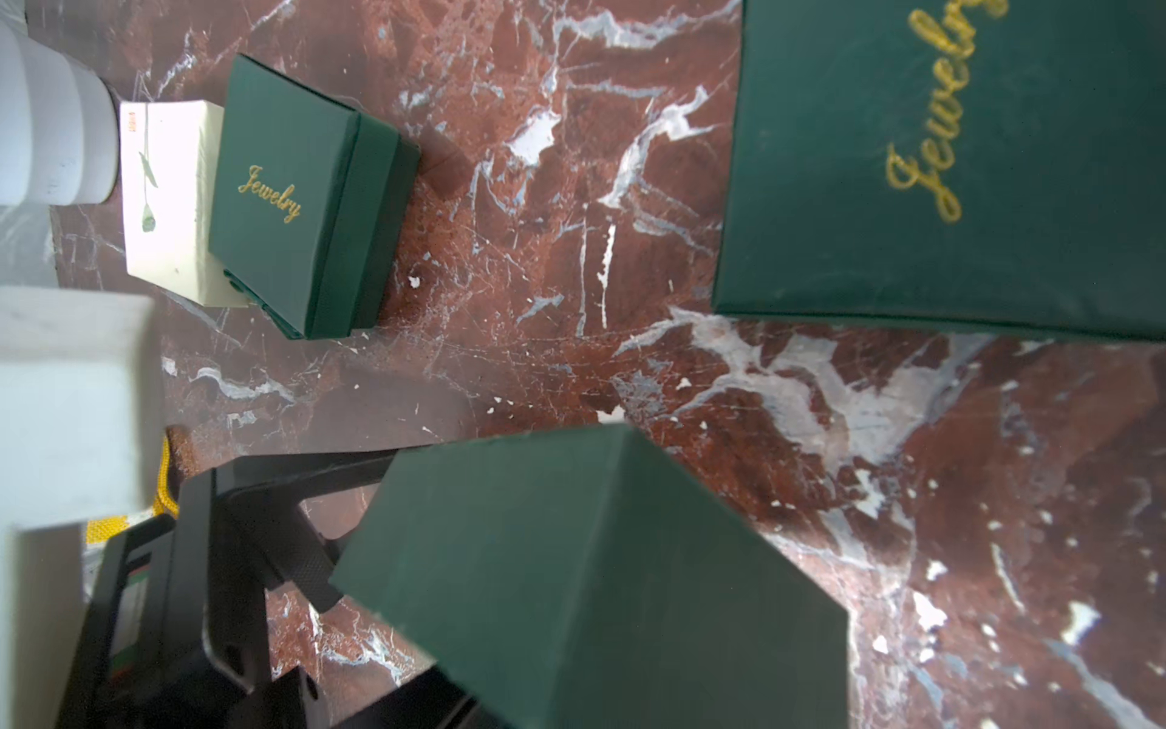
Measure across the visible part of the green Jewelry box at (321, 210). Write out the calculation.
Physical size ≈ 8.8 cm
Endpoints: (214, 183), (399, 231)
Size in the image = √((399 − 214)² + (231 − 183)²) = 191 px
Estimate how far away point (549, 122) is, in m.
0.149
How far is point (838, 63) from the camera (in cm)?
9.1
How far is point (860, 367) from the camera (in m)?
0.113
